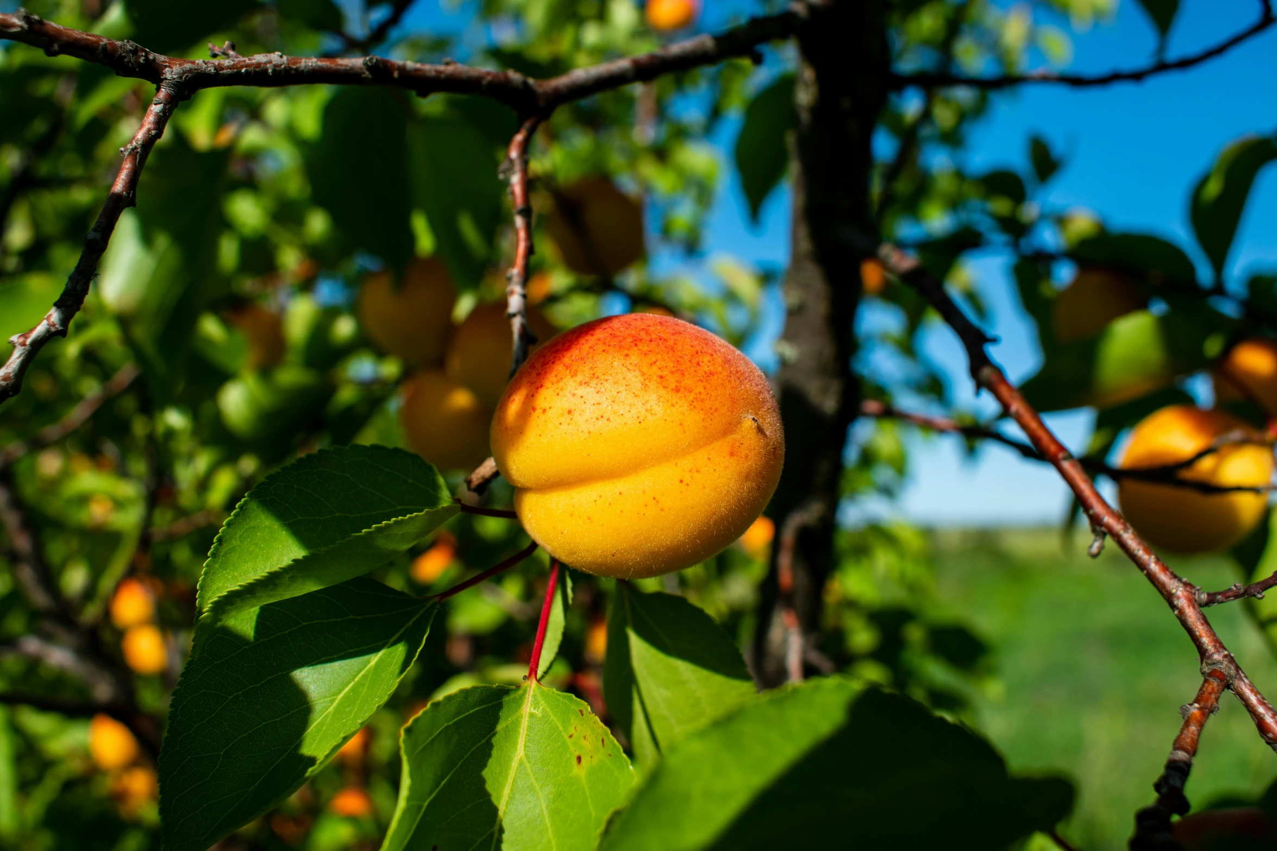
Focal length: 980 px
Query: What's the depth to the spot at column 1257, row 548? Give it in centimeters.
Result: Approx. 26.5 centimeters.
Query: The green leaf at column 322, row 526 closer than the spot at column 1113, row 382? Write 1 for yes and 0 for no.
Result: 1
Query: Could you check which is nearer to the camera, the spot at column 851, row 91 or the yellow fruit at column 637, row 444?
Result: The yellow fruit at column 637, row 444.
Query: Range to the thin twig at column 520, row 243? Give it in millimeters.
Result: Approx. 179 millimeters.
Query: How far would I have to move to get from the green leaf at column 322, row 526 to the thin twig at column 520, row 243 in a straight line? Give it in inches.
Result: Approx. 2.4 inches.
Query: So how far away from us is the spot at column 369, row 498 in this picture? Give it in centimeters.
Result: Approx. 16.5 centimeters.
